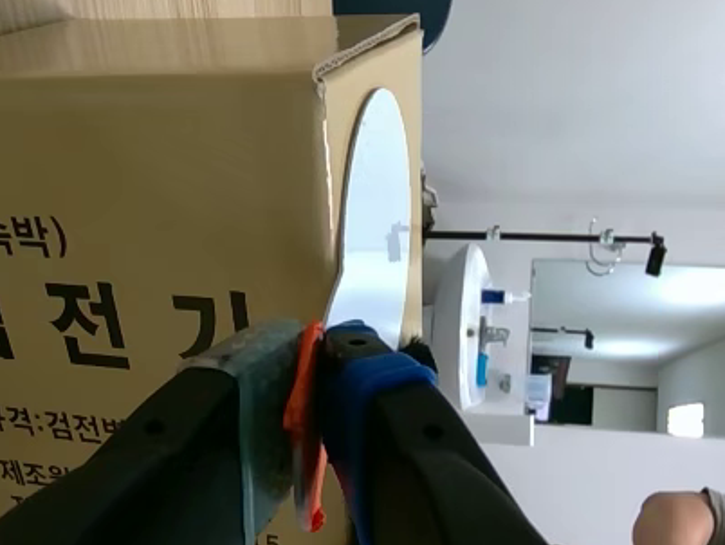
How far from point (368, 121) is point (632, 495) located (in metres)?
2.413

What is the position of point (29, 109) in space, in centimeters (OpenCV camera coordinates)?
(-6.0, -2.9, 13.1)

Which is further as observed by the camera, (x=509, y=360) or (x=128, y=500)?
(x=509, y=360)

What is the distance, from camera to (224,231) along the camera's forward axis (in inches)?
5.16

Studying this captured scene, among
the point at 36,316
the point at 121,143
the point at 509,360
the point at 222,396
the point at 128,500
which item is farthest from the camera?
the point at 509,360

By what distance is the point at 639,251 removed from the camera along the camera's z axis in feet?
5.989

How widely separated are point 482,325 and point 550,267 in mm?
329

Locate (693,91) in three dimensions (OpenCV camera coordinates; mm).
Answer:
(803, -439, 1718)

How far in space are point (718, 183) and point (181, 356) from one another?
233.9 centimetres

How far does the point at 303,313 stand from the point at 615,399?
109.97 inches

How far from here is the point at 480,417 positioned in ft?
7.101

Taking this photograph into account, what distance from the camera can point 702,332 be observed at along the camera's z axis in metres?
2.654

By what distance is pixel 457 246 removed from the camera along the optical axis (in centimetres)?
238.4

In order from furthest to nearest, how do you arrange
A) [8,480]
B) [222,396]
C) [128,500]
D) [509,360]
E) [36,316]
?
[509,360] > [8,480] > [36,316] > [222,396] > [128,500]

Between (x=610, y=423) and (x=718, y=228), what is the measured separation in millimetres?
823

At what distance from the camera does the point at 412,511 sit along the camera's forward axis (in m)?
0.080

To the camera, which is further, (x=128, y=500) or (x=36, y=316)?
(x=36, y=316)

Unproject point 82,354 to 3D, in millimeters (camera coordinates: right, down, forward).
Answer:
(-60, 18, 152)

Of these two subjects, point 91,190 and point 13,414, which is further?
point 13,414

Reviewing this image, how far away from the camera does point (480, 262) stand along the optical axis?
2356 mm

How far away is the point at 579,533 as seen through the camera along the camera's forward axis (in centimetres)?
226.1

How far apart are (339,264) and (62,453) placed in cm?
8.7

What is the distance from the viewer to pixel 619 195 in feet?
7.683
